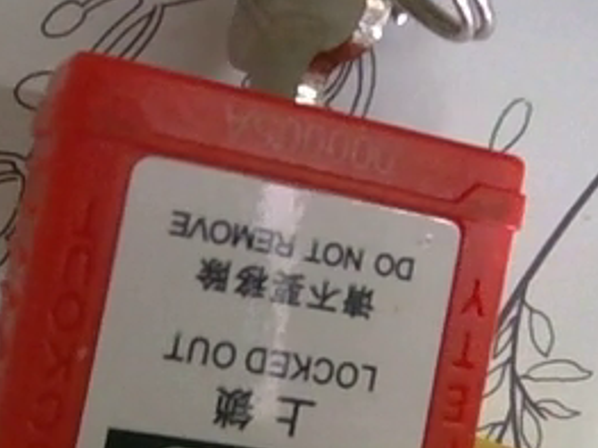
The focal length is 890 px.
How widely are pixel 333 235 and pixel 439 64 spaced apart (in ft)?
0.10

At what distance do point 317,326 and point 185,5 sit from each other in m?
0.04

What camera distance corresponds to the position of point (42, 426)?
6.6cm

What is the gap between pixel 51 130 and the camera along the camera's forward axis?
6.4 cm

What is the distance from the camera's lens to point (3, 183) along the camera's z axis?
3.44 inches

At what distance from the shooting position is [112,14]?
86 mm

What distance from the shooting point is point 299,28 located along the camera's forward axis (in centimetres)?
7.9

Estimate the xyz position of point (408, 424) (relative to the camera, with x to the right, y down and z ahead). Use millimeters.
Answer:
(8, 16, 74)

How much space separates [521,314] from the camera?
0.10 metres

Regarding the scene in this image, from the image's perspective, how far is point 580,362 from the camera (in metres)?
0.10

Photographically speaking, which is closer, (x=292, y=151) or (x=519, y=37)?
(x=292, y=151)

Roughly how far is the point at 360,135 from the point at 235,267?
0.55 inches

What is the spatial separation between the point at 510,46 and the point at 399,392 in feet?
0.13

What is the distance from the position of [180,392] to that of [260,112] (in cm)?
2.2

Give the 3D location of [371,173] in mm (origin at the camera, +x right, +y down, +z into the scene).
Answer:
(5, -4, 70)

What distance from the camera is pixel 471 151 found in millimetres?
73

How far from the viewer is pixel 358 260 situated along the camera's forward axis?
0.231ft

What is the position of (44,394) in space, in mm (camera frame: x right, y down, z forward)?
(-19, 13, 65)

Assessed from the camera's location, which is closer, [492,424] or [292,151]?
[292,151]
